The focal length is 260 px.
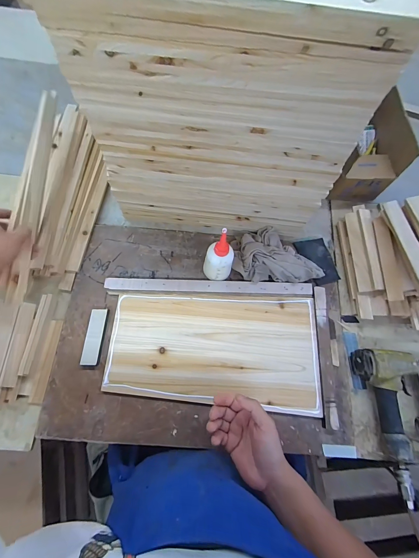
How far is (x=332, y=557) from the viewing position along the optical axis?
1.125 feet

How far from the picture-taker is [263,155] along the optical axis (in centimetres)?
45.1

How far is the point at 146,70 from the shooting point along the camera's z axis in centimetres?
33.8

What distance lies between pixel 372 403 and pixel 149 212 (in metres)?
0.628

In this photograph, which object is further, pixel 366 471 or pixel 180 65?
pixel 366 471

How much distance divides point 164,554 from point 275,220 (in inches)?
22.29

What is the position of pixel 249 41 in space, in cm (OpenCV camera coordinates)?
(4.6, -27.1, 30.0)

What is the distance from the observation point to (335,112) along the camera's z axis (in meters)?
0.385

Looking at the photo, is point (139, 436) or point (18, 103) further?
point (18, 103)

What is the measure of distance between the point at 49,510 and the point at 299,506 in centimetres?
74.6

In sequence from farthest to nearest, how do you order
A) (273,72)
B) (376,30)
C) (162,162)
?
(162,162) > (273,72) > (376,30)

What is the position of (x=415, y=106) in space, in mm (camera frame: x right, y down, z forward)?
(645, -543, 823)

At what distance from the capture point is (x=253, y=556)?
0.849 feet

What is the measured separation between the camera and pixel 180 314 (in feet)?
1.850

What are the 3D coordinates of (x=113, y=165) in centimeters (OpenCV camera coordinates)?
(-18.1, -21.4, 49.6)

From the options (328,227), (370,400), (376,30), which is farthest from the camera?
(328,227)

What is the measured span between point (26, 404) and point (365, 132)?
100.4 cm

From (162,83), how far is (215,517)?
542 millimetres

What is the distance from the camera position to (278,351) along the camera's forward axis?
0.550m

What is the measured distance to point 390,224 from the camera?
58.9 centimetres

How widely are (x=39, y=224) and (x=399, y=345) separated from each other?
83.9cm

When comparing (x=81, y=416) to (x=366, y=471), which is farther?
(x=366, y=471)

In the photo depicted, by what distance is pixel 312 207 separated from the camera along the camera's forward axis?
534 mm
